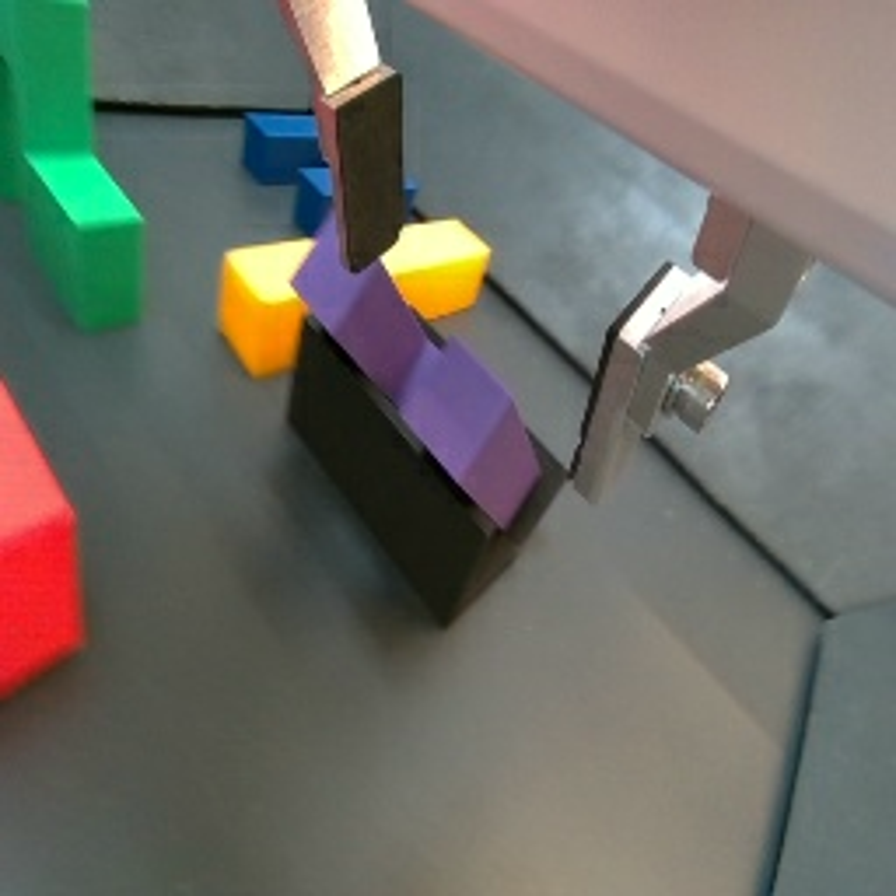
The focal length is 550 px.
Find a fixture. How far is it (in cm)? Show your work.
Pixel: (397, 502)
Endpoints: (295, 432), (516, 546)
Apparent size = sqrt((516 - 295)^2 + (546 - 432)^2) = 249 px
Actual size ≈ 12.1 cm
Distance from the camera = focal length * actual size / apparent size = 550 * 12.1 / 249 = 26.7 cm
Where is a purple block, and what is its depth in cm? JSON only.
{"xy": [439, 397], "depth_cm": 19.9}
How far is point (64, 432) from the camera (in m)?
0.234
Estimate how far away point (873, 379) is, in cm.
37.9
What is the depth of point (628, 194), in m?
0.449
